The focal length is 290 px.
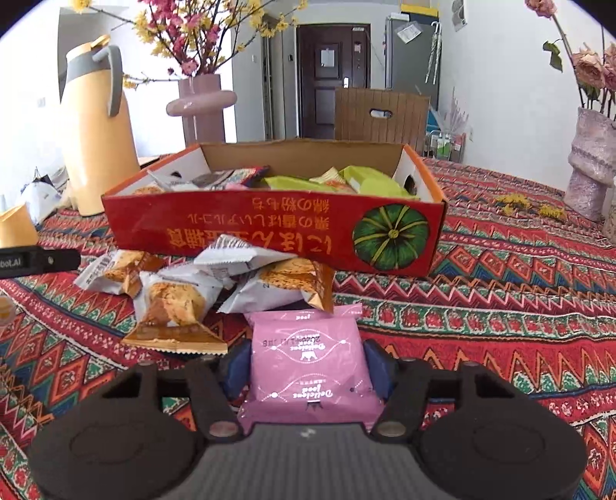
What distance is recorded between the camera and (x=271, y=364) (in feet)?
0.389

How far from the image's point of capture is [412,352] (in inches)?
6.66

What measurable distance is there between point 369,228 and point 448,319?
9.0 cm

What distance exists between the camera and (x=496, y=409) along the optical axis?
54 mm

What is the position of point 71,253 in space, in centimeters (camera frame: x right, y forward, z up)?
(-19.0, 17.0, 1.9)

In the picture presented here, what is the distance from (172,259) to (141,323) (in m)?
0.131

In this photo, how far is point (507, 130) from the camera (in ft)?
3.234

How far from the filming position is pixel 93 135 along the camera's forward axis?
312 mm

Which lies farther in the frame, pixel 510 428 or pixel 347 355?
pixel 347 355

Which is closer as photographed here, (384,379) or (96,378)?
(384,379)

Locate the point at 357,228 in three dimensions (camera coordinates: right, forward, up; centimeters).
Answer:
(3.6, 21.0, 3.7)

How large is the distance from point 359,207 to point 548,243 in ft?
0.951

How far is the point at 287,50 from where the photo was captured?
3.157m

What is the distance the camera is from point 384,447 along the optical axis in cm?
4.9

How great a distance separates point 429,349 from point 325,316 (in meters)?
0.078

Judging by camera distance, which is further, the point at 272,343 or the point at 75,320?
the point at 75,320

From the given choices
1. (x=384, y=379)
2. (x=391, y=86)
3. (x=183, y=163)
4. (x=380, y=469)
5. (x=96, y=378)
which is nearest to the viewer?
(x=380, y=469)

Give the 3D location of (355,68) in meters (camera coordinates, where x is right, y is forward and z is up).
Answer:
(0.740, 3.604, 3.310)

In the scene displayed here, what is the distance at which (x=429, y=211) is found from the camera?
0.191 m

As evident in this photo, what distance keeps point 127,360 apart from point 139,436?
5.79 inches

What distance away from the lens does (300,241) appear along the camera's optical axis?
0.740ft

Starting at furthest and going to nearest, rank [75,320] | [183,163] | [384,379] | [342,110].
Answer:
1. [342,110]
2. [183,163]
3. [75,320]
4. [384,379]

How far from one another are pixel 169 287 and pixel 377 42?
4839 mm
